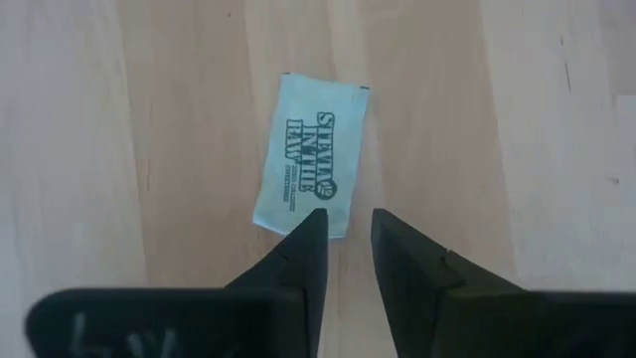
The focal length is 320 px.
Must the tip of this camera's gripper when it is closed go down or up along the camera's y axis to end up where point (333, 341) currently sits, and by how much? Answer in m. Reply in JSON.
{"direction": "down", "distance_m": 0.042}

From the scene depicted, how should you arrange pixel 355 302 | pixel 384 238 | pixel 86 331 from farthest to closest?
pixel 355 302
pixel 384 238
pixel 86 331

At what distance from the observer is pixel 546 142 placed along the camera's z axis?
0.402 ft

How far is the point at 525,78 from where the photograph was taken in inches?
4.87

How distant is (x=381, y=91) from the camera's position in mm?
123

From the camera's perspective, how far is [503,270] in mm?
120

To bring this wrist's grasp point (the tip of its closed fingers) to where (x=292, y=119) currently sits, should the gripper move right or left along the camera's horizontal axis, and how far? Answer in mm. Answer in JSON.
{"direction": "left", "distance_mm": 20}

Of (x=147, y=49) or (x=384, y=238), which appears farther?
(x=147, y=49)

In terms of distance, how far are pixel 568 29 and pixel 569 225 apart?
0.250 ft

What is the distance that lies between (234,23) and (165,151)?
0.185 ft

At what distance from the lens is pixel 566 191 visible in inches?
4.79

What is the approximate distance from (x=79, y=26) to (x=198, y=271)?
4.18 inches

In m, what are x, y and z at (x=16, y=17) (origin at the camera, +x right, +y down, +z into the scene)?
(-0.117, -0.063, 0.124)

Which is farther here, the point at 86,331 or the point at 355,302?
the point at 355,302

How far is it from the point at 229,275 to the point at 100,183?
60mm

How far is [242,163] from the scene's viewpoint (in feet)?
0.400

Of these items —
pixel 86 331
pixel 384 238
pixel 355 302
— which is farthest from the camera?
pixel 355 302

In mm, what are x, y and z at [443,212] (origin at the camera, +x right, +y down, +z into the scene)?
(48, 12, 121)

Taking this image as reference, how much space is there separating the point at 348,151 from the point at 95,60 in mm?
104

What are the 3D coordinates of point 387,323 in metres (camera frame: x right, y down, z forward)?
(0.026, 0.054, 0.119)

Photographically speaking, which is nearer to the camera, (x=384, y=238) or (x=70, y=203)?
(x=384, y=238)

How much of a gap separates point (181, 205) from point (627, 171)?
0.171 metres

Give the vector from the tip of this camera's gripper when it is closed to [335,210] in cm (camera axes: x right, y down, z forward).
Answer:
(-0.4, -0.7, 1.2)

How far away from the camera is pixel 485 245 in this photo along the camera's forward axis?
4.75 inches

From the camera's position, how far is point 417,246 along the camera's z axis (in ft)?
0.254

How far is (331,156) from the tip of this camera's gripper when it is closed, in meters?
0.030

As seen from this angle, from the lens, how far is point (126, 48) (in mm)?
124
